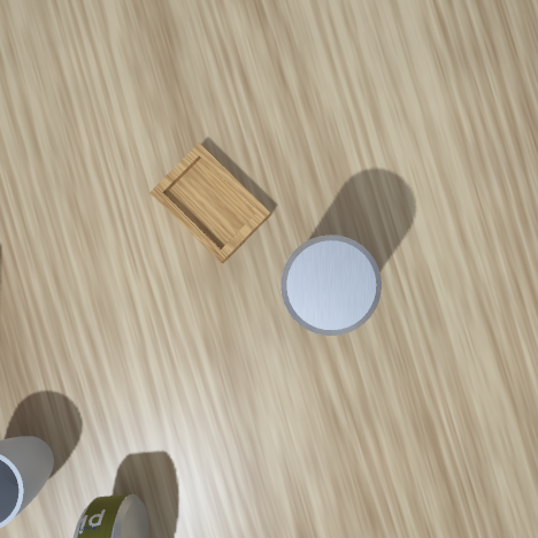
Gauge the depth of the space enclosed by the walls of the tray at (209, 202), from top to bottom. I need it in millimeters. 8 millimeters
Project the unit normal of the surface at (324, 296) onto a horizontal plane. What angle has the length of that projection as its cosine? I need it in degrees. 90 degrees
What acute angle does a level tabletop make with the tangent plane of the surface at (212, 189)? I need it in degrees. 0 degrees
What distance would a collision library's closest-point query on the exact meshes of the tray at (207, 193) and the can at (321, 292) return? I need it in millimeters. 42 millimeters
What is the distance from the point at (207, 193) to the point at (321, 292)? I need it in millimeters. 169 millimeters
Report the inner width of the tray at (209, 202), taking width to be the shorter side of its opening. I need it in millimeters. 44 millimeters
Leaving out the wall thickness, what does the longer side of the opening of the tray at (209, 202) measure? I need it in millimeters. 69 millimeters
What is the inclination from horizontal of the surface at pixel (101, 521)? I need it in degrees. 57 degrees
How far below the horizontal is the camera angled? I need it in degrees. 86 degrees
